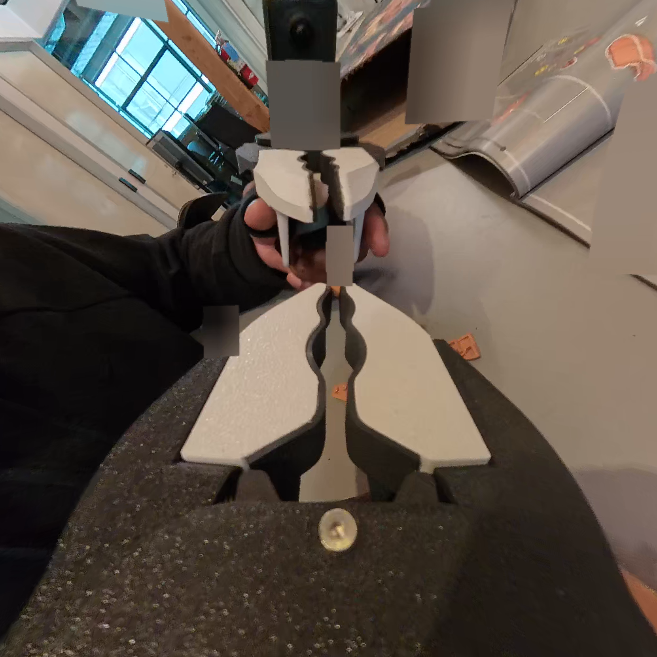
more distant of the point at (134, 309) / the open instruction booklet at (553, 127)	point at (134, 309)
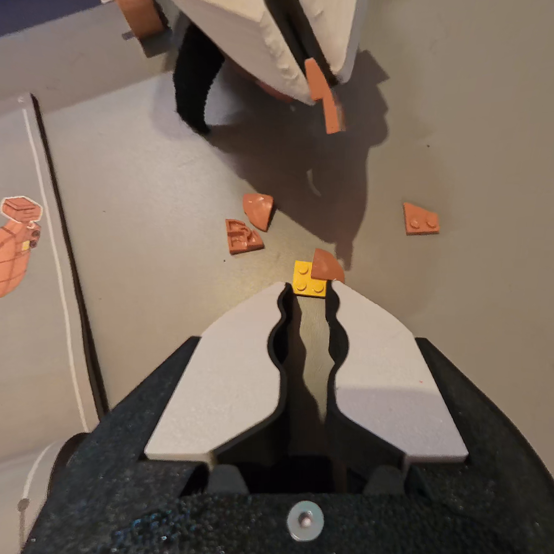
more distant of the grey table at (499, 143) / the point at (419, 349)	grey table at (499, 143)
